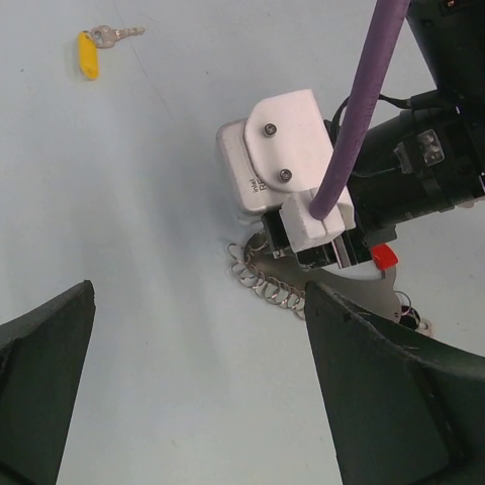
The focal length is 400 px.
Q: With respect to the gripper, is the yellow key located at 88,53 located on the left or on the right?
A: Left.
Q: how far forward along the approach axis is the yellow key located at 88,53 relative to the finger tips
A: 29.3 cm.
